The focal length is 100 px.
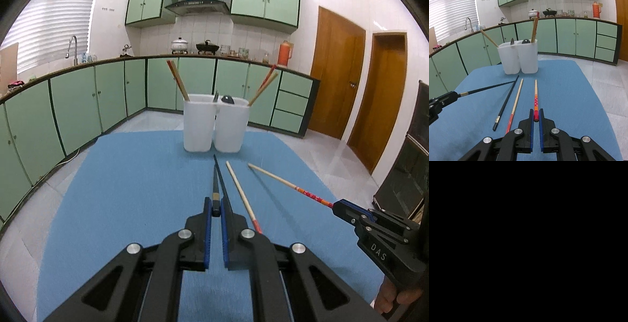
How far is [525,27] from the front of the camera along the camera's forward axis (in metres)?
1.952

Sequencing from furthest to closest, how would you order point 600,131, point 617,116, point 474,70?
point 617,116 > point 474,70 > point 600,131

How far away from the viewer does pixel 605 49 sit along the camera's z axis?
50.12 inches

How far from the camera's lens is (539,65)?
0.448 m

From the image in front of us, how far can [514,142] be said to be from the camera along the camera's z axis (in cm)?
6.1

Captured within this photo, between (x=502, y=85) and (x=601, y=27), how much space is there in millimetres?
1728

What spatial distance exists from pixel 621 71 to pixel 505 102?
1.850 meters

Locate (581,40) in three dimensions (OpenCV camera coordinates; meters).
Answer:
(0.913, -0.724, 1.467)

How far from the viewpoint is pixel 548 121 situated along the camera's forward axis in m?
0.091

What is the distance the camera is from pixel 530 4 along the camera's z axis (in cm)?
203.5

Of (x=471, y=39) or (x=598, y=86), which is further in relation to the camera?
(x=471, y=39)

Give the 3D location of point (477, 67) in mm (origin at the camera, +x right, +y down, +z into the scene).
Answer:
(-858, -219, 1522)

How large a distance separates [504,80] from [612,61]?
185.0cm

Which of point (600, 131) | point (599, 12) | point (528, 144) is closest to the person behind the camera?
point (528, 144)

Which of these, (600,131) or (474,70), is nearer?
(600,131)

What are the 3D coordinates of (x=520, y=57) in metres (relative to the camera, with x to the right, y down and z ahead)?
(-0.031, -0.087, 0.364)

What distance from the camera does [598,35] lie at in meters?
1.233

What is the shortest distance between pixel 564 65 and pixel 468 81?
46.9 cm

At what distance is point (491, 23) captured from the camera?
2.050 metres

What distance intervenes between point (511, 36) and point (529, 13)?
0.673 m

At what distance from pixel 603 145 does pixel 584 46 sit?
177.2 centimetres

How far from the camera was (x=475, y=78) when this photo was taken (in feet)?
1.492

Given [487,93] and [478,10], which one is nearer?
[487,93]
